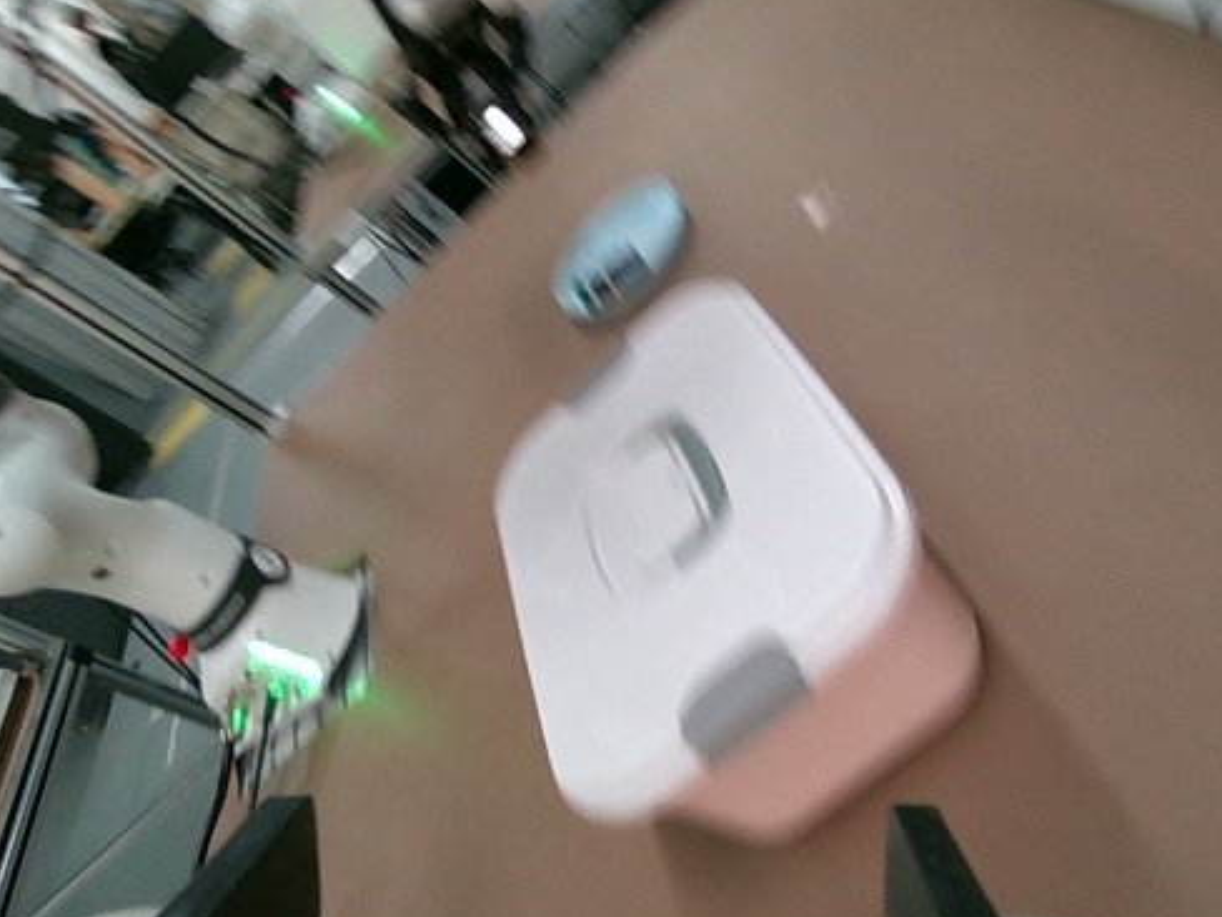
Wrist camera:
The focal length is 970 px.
teleop here, will the box at (744, 630) fit between the pads at 400 mm open? Write 1 for yes and 0 for no.
Answer: 1
Checking: how far is the box at (744, 630) from my camera right now? A rough figure will do.
Answer: 472 mm.
Along whichever side is longest, how long is the box at (744, 630)? A rough figure will do.
Answer: 328 mm.
